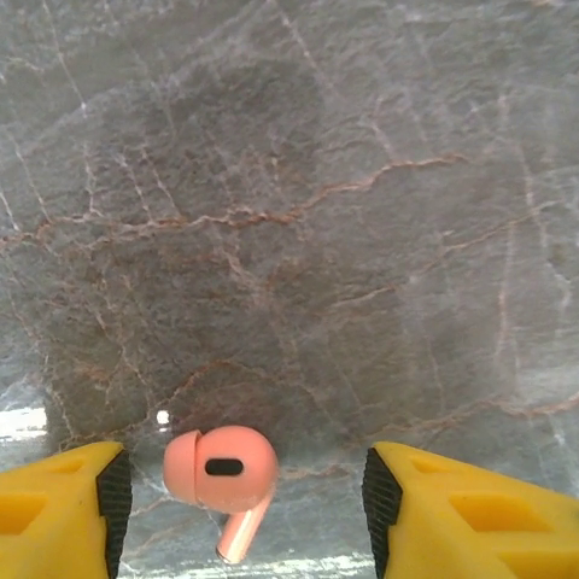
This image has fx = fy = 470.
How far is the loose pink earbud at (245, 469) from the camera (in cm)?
8.8
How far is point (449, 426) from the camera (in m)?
0.10
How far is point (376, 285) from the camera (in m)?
0.09
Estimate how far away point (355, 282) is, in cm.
8.6
